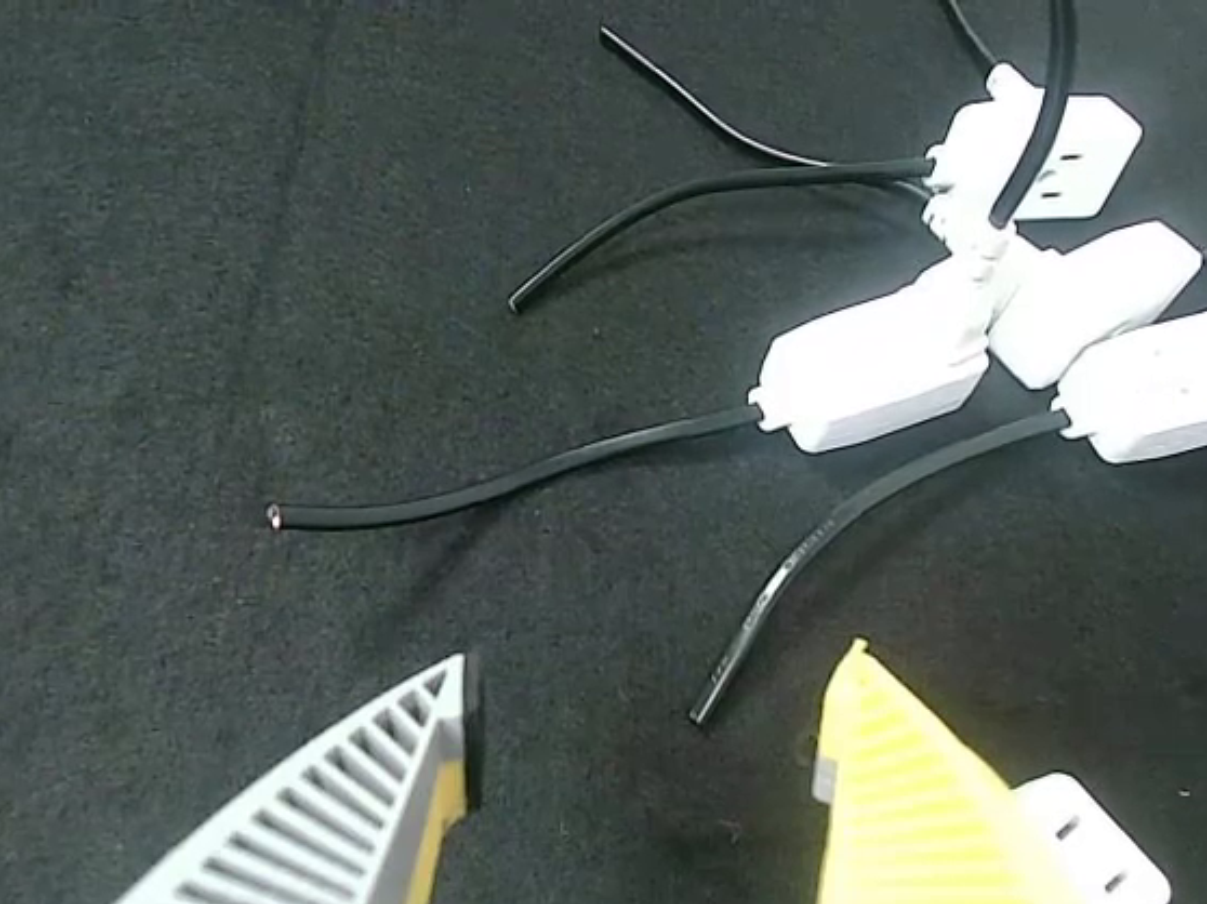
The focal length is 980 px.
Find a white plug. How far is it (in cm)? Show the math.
Position in the image: (1151, 390)
Edges: (1140, 329), (1176, 454)
Size in the image = √((1176 − 1140)² + (454 − 329)²) = 130 px
Actual size ≈ 3.2 cm
Distance = focal length × actual size / size in the image = 980 × 3.2 / 130 = 24.1 cm
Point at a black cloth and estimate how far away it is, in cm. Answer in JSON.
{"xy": [191, 254], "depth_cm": 26.6}
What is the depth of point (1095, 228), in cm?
28.5
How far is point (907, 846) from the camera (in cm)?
9.5
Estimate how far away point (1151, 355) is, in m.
0.237
